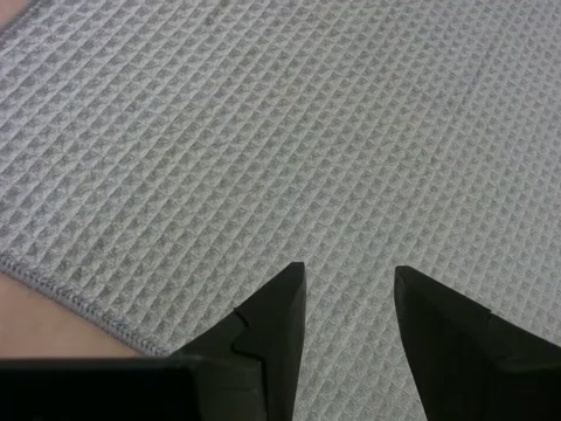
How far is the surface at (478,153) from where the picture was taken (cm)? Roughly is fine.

I'd say 20 cm.

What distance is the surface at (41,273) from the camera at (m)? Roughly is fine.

Around 0.16 m.

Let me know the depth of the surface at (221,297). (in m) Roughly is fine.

0.16 m.

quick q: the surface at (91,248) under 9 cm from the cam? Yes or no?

no

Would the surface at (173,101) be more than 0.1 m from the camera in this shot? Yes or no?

yes

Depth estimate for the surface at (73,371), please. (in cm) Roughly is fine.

Approximately 4 cm.

